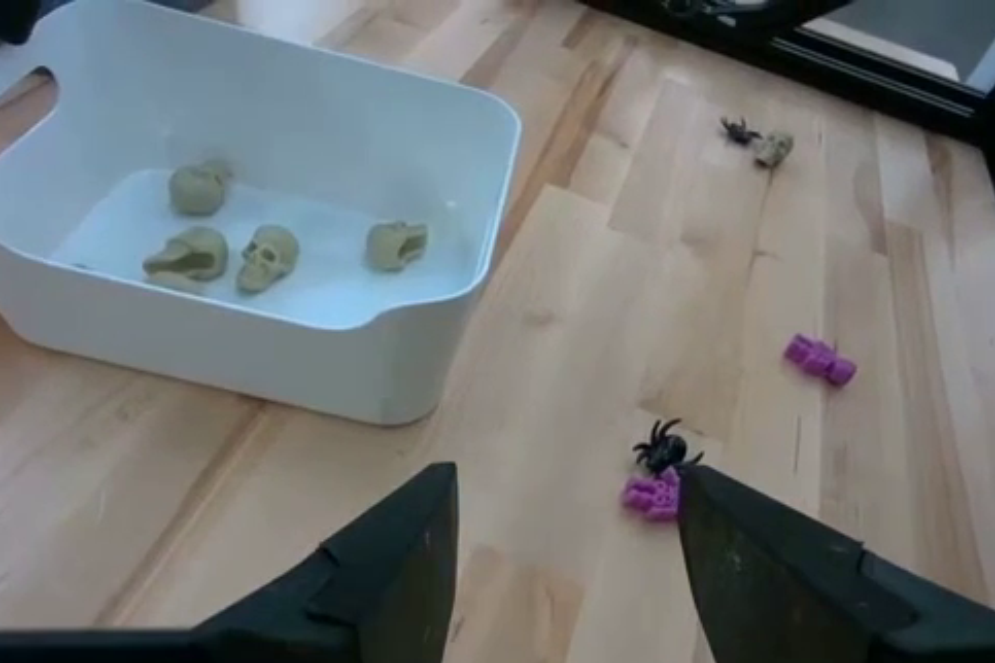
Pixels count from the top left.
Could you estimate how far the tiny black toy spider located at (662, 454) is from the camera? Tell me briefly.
It's about 28.4 cm away.
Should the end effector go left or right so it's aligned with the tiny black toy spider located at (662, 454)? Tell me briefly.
Right, that's it.
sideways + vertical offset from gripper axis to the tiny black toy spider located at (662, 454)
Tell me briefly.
Shift 5.4 cm to the right and 7.2 cm down.
